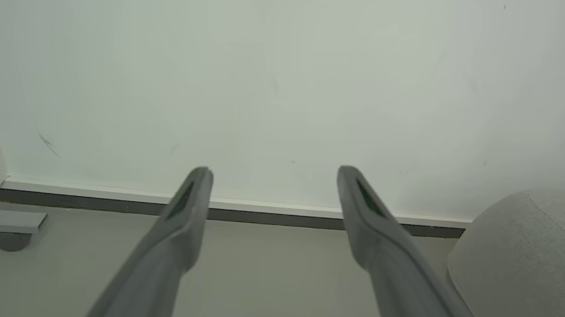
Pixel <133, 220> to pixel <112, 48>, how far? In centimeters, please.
roughly 40.5 cm
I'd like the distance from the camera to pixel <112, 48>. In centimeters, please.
Close to 56.1 cm.
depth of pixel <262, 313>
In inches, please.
Maybe 24.6 in.
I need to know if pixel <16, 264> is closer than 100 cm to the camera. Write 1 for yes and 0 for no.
1
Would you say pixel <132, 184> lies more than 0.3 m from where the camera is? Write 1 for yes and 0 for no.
1
